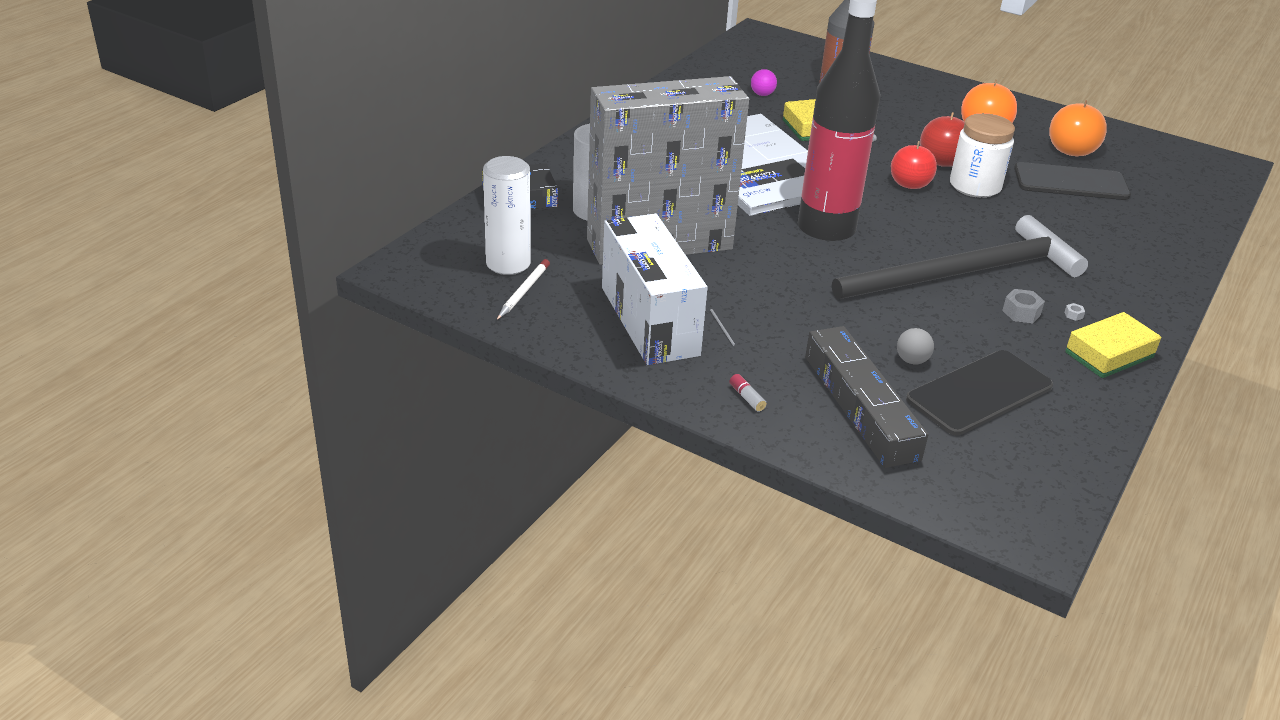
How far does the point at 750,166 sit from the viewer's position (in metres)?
1.682

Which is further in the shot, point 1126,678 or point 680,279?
point 1126,678

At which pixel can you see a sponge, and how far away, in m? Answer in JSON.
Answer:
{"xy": [1113, 344], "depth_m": 1.355}

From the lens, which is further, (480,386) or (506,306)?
(480,386)

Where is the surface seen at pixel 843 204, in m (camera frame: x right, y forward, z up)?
(0.253, 1.529, 0.193)

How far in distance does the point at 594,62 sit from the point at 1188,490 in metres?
1.447

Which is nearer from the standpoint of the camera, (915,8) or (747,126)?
(747,126)

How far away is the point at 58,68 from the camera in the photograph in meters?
3.665

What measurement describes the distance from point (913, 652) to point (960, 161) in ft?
2.786

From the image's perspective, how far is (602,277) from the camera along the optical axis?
4.720ft

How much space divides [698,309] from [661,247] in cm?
9.0

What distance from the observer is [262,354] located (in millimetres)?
2604

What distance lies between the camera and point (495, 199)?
1397 mm

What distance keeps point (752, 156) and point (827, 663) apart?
0.853 meters

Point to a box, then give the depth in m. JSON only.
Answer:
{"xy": [668, 159], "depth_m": 1.427}

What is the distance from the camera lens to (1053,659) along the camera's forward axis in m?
2.048

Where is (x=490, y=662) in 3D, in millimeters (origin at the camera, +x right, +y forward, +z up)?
(-241, 1986, -488)

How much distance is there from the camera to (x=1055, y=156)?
5.837ft

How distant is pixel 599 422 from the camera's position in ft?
7.656
